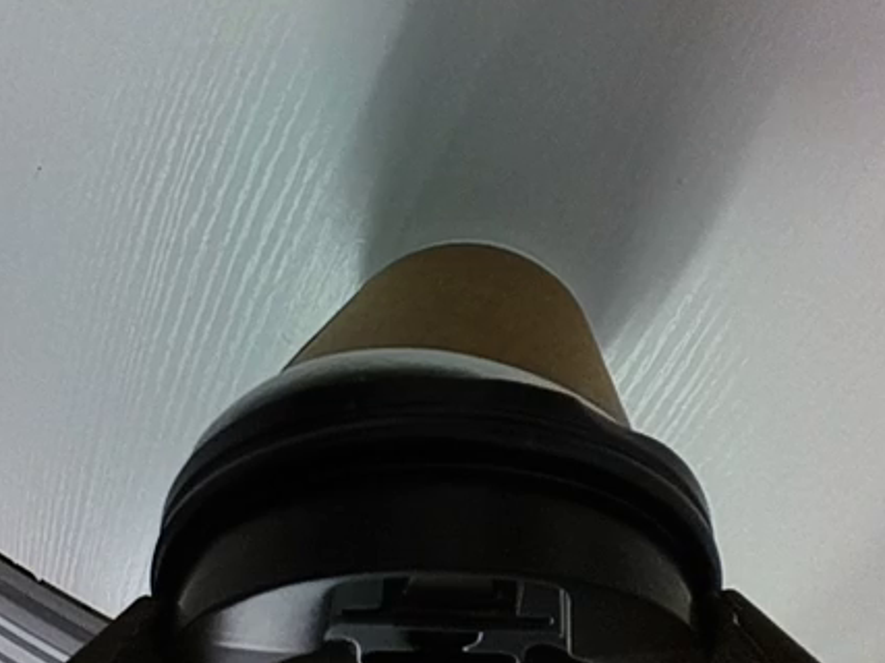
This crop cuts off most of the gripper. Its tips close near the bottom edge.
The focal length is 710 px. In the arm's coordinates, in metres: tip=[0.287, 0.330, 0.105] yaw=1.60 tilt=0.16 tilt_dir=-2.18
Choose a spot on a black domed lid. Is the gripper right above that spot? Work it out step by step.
Black domed lid: at (438, 574)
Going straight down, the gripper lands at: (438, 640)
Gap right in the picture ≈ 0.002 m
Gap up in the picture ≈ 0.028 m
Picture right, in the arm's axes = (cos(yaw), sin(yaw)) = (cos(1.60), sin(1.60)) = (-0.029, 1.000)
Picture up, in the arm's axes = (-sin(yaw), cos(yaw)) = (-1.000, -0.029)
Move = gap right · picture right + gap up · picture up = 0.002 · (-0.029, 1.000) + 0.028 · (-1.000, -0.029) = (-0.028, 0.001) m
New position = tip + move = (0.287, 0.330) + (-0.028, 0.001) = (0.259, 0.331) m
Length of the move = √((-0.028)² + 0.001²) = 0.028 m
Lined up (within 0.02 m)? 0.028 ≥ 0.02, so no
